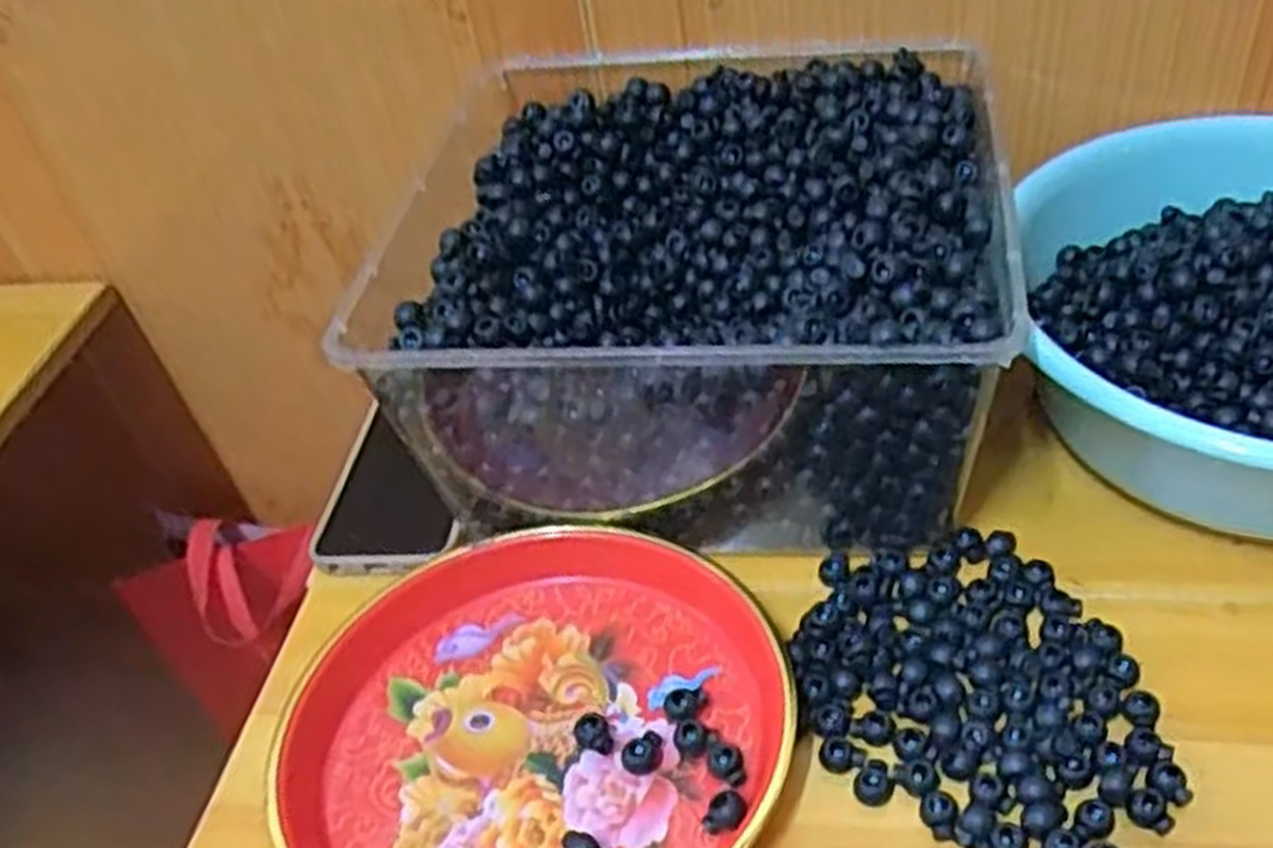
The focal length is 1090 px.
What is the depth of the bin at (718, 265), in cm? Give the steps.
Endpoints: (327, 327), (1026, 327)
True span ≈ 37.8 cm
Span in the image = 1026 - 327 = 699 px
Depth = focal length · true span / span in the image = 1090 · 37.8 / 699 = 58.9 cm
